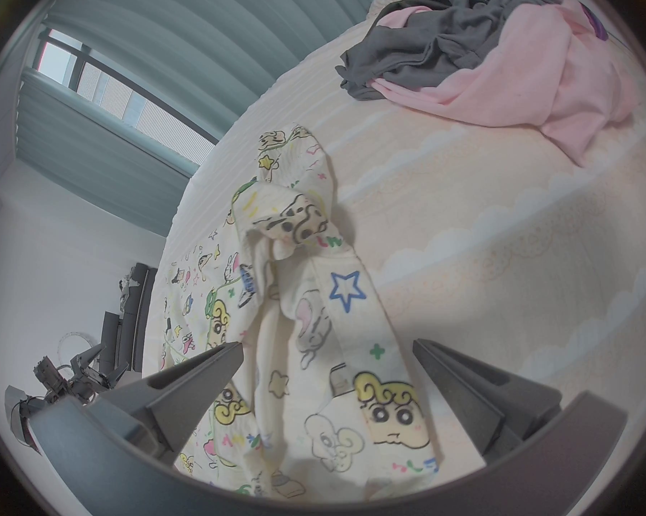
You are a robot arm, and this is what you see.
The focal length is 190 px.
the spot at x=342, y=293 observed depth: 0.117m
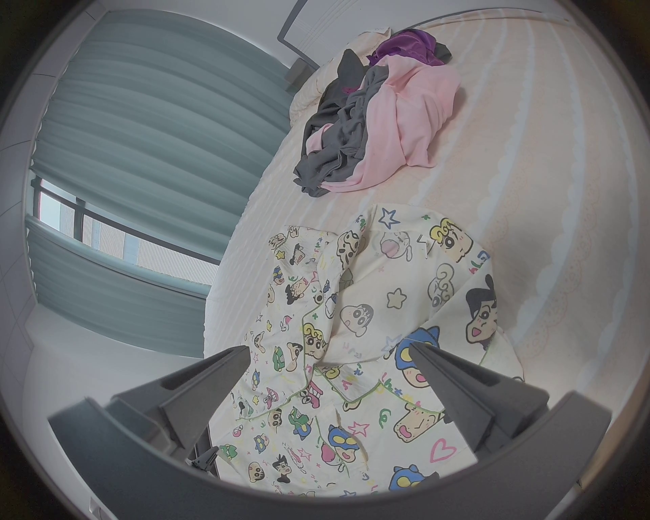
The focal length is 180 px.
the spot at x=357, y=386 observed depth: 0.156m
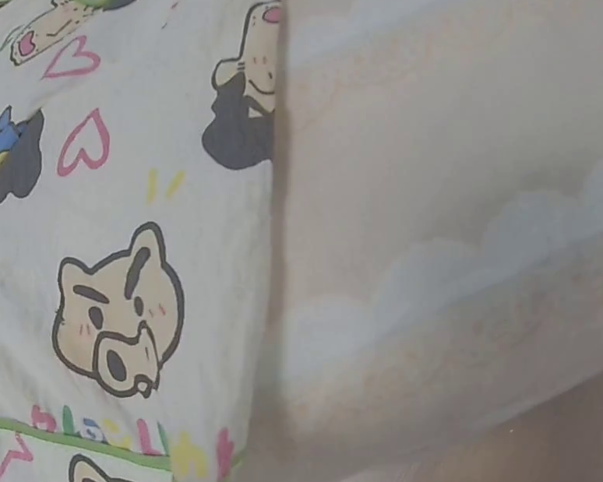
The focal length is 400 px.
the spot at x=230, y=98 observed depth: 0.098m
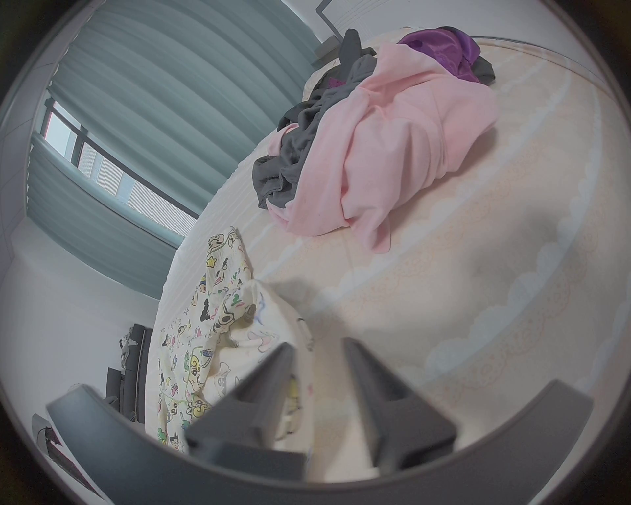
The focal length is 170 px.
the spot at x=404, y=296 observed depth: 0.098m
